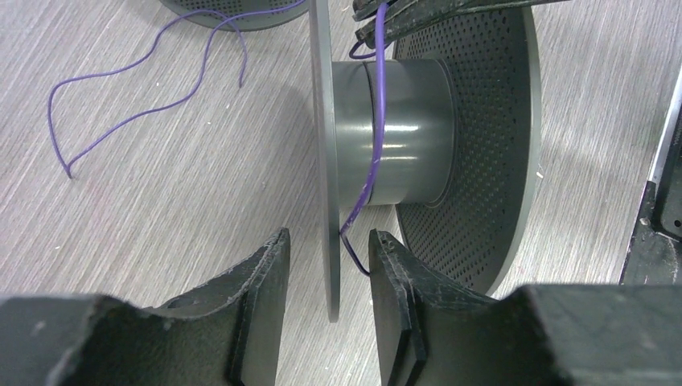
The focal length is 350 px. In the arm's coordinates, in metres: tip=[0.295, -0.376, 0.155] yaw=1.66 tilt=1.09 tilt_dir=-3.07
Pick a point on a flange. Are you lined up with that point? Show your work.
Flange: pixel (455, 177)
Where the gripper would land if lowered vertically: (329, 252)
Error right in the image ≈ 0.060 m
Error up in the image ≈ 0.031 m
Image right, in the arm's axes = (cos(yaw), sin(yaw)) = (cos(1.66), sin(1.66)) = (-0.089, 0.996)
Image up, in the arm's axes = (-sin(yaw), cos(yaw)) = (-0.996, -0.089)
Move = error right · image right + error up · image up = 0.060 · (-0.089, 0.996) + 0.031 · (-0.996, -0.089) = (-0.036, 0.057) m
Goal = tip + move = (0.295, -0.376) + (-0.036, 0.057) = (0.259, -0.319) m
Length of the move = √((-0.036)² + 0.057²) = 0.067 m
Lined up (within 0.02 m)? 0.067 ≥ 0.02, so no
